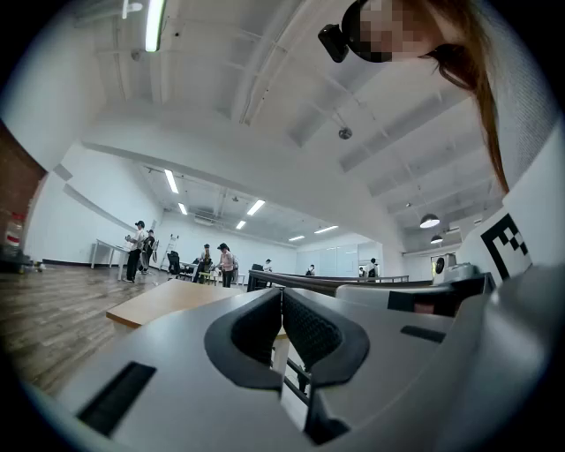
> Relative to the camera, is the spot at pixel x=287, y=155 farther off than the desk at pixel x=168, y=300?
Yep
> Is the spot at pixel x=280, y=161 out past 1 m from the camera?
Yep
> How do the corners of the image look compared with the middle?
The corners are dark and blurred, while the middle is brighter and clearer.
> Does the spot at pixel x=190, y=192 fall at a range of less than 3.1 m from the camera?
Nope
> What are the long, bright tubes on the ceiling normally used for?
They are normally used to light up a room.
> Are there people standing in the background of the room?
Yes, several people are standing in the background.
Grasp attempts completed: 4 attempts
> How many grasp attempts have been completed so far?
4 attempts have been completed.
